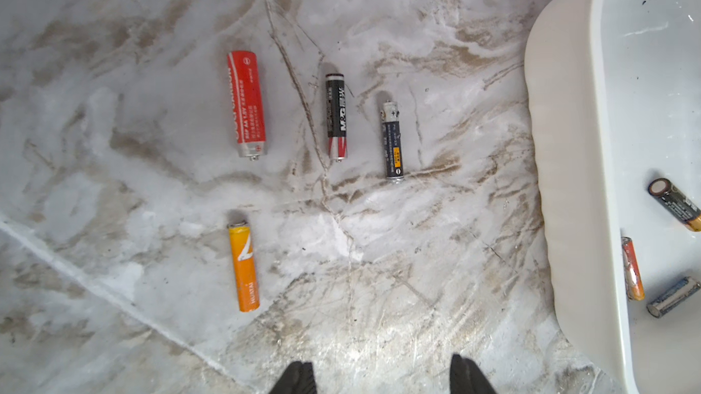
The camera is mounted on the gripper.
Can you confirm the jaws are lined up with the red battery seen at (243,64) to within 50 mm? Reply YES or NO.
NO
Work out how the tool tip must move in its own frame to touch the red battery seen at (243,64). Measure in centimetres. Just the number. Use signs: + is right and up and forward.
[-7, 6, 11]
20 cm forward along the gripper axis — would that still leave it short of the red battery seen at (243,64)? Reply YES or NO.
NO
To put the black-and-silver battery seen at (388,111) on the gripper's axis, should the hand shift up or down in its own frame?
up
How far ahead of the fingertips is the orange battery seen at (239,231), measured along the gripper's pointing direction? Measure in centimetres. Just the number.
8
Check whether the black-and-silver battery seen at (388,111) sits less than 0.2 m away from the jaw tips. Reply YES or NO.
YES
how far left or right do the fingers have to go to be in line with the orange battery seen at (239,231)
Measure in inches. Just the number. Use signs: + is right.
-3
